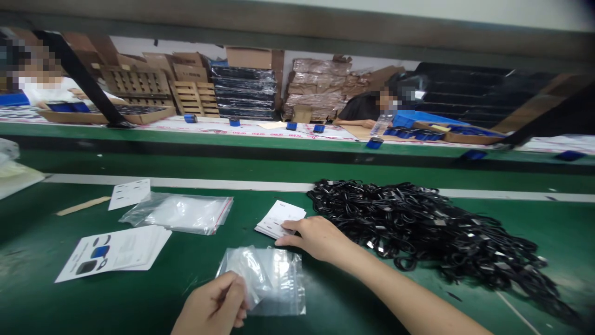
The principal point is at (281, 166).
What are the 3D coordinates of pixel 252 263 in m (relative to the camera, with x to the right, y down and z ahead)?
(-0.043, 0.190, 0.215)

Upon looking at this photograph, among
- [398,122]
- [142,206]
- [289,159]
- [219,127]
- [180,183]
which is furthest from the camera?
[398,122]

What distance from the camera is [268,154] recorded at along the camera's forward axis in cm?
63.2

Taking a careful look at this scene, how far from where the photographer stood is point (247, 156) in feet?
2.051

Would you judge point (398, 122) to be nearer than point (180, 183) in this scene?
No

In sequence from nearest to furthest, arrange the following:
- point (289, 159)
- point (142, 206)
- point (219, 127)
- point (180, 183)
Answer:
point (142, 206), point (180, 183), point (289, 159), point (219, 127)

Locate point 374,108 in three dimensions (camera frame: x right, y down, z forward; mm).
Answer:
(652, -547, 1013)

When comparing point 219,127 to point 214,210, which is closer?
point 214,210

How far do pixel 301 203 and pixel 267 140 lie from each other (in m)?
0.448

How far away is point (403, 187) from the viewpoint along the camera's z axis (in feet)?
1.130

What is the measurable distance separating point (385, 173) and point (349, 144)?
0.238m

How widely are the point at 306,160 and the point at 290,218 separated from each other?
38.7cm

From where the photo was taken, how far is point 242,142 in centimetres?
65.9

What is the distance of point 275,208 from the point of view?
34.3 cm

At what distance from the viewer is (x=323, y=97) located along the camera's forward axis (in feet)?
9.819

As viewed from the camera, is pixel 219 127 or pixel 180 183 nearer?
pixel 180 183

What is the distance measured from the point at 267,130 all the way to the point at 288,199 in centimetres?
59.3

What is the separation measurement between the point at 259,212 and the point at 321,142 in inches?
21.64

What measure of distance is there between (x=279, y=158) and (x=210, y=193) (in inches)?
13.87

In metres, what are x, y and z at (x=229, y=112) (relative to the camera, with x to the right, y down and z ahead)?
(-0.963, -1.354, 2.704)

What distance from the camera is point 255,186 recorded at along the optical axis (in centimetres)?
40.1

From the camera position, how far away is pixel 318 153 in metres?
0.651

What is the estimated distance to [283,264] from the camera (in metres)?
0.239
